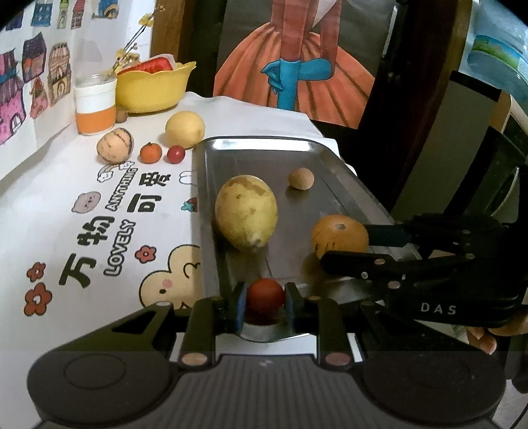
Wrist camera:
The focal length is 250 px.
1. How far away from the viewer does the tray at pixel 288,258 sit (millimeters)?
206
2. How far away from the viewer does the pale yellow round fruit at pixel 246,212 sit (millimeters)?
173
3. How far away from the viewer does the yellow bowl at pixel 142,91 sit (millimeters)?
361
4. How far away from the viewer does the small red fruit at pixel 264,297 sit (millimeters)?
139
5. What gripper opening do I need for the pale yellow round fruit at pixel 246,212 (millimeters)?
48
